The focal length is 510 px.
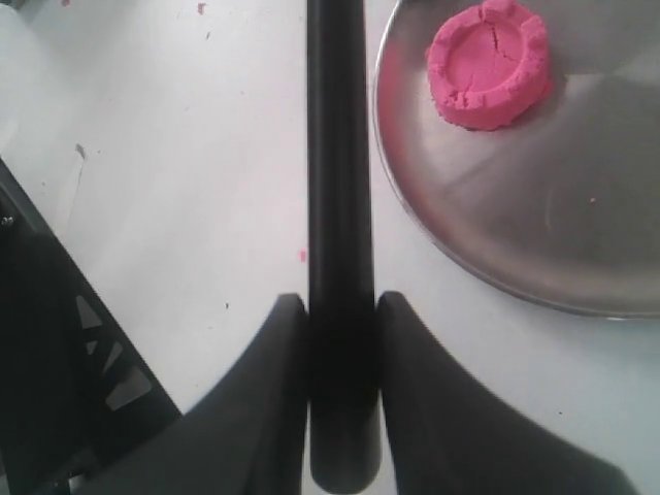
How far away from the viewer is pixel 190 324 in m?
0.374

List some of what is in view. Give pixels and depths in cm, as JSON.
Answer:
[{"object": "steel plate", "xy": [536, 249], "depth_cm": 27.0}, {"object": "black knife", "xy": [339, 155], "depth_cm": 11.6}]

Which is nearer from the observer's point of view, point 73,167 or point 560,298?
point 560,298

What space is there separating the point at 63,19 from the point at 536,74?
0.497 metres

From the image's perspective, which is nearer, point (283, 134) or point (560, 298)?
point (560, 298)

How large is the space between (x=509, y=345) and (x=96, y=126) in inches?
15.83

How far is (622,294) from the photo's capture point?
0.807 feet

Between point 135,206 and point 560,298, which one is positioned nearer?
point 560,298

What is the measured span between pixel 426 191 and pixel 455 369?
0.725 ft

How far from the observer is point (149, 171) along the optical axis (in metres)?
0.433

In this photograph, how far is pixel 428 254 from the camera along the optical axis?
312mm

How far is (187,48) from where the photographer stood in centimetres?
45.5

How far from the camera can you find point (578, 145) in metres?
0.275

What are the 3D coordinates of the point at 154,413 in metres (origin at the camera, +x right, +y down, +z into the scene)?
(-0.125, 0.136, 0.367)

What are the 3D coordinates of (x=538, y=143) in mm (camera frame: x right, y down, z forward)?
(117, -44, 284)

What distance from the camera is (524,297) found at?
0.842 ft

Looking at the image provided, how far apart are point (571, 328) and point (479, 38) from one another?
16.7 centimetres

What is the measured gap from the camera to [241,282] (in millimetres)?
365
